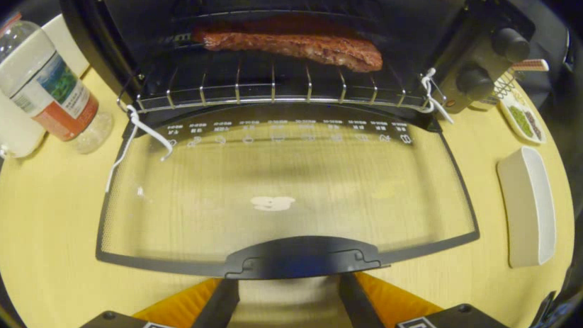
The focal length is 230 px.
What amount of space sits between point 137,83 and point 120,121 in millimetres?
96

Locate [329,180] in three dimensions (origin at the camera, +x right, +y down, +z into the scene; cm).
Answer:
(2.9, 1.4, 16.9)

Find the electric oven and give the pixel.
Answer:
[281, 21]

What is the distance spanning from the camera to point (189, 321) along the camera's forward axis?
7.1 centimetres

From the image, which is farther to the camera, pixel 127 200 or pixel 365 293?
pixel 127 200

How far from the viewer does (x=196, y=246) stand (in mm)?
139

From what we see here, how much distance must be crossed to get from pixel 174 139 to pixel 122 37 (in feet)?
0.356

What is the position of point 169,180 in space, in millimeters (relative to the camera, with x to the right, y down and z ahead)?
(-95, 14, 159)

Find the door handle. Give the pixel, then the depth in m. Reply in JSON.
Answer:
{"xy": [302, 257], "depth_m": 0.108}

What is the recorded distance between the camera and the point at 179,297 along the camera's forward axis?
0.092 metres

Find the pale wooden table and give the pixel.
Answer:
(54, 248)

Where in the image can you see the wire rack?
(274, 85)

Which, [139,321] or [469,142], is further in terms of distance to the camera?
[469,142]

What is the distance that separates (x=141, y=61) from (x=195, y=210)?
0.450ft

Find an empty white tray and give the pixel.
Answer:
(528, 205)

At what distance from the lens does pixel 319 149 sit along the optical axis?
0.181 m

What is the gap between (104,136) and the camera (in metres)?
0.178

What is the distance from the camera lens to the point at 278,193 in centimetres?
16.2

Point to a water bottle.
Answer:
[44,88]

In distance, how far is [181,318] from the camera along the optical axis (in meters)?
0.072

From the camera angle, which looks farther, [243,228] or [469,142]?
[469,142]

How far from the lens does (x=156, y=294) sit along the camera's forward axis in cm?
12.4

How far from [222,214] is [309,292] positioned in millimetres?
89
